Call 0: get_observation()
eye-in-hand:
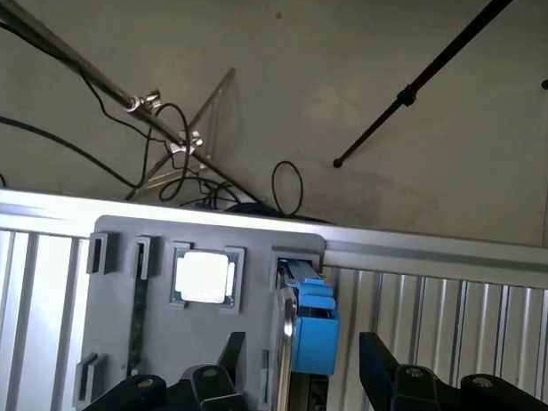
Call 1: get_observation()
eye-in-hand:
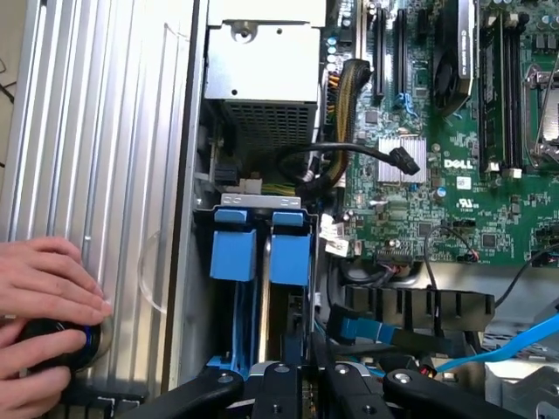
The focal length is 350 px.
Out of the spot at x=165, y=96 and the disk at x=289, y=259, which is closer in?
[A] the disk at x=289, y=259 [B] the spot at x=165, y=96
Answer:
[A] the disk at x=289, y=259
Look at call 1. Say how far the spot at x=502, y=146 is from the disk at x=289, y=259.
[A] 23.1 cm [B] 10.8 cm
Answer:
[A] 23.1 cm
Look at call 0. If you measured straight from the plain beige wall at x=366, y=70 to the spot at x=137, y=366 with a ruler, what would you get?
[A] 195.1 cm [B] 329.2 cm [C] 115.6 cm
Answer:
[C] 115.6 cm
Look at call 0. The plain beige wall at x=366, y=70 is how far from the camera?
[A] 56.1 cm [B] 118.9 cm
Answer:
[B] 118.9 cm
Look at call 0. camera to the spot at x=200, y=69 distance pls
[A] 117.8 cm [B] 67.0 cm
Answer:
[A] 117.8 cm
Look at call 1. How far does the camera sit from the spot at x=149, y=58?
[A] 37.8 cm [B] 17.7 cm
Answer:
[A] 37.8 cm
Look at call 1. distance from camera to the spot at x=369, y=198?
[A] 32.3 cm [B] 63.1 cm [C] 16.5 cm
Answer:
[A] 32.3 cm
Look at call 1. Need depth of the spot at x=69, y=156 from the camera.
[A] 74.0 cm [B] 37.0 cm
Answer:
[B] 37.0 cm
